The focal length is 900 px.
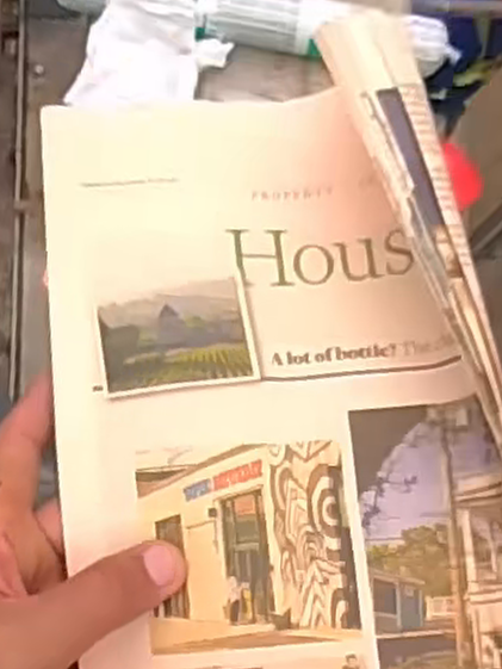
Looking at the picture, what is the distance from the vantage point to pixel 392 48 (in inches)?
13.18

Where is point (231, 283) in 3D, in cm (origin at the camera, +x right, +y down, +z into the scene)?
(-0.7, -1.9, 35.4)

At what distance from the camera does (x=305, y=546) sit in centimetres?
31.1

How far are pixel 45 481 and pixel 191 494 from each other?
0.053 metres

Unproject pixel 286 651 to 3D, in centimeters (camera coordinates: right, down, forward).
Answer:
(1.2, 10.8, 29.7)

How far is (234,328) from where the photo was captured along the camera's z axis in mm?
344

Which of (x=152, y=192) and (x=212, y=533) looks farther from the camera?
(x=152, y=192)

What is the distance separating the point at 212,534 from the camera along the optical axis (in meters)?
0.309

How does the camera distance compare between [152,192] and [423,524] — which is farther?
[152,192]

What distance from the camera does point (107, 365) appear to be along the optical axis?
333 mm

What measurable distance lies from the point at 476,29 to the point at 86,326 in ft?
8.525

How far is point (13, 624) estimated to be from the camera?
10.24 inches

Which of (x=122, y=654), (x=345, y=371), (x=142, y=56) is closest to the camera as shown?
(x=122, y=654)

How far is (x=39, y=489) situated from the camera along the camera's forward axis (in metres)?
0.318

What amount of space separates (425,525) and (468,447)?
33 millimetres

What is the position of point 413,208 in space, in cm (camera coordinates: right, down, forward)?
(5.6, -4.2, 32.1)

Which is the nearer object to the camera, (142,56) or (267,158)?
(267,158)

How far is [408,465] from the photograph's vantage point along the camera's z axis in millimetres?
327

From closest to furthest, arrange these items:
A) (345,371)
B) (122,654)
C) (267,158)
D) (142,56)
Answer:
(122,654)
(345,371)
(267,158)
(142,56)

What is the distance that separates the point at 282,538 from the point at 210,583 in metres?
0.030

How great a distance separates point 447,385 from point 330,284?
6.0 centimetres

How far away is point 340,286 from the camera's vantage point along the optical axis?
35.8 centimetres

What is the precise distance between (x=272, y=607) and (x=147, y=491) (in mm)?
60
